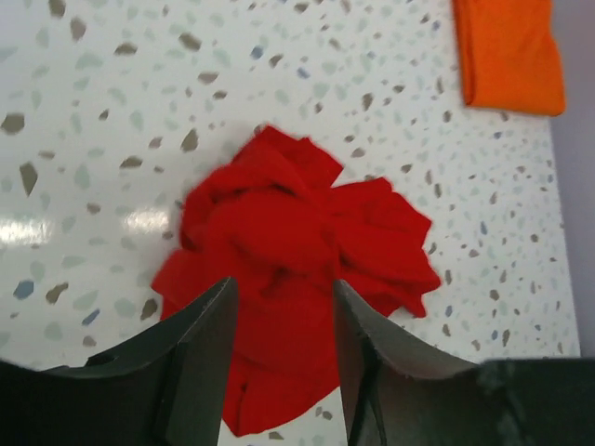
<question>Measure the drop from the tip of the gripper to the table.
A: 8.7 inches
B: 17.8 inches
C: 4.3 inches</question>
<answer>A</answer>
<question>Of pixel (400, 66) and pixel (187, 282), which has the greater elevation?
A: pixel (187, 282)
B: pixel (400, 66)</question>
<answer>A</answer>
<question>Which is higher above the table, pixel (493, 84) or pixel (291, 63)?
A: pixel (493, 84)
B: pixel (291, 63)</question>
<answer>A</answer>
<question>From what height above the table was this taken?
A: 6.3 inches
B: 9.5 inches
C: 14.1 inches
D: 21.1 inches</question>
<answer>C</answer>
